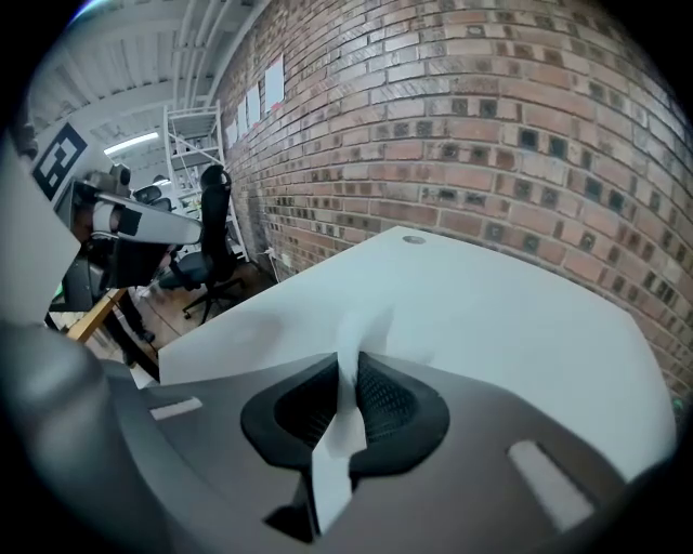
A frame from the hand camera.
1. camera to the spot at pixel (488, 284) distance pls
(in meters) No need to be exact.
Approx. 0.23 meters.
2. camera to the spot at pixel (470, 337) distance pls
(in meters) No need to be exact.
Approx. 0.15 meters.
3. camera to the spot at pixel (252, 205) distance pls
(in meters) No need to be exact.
Approx. 1.21 meters.
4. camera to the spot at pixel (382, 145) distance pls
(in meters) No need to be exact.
Approx. 0.41 meters.
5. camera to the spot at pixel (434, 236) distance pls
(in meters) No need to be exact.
Approx. 0.41 meters.
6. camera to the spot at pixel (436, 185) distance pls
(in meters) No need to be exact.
Approx. 0.38 meters.
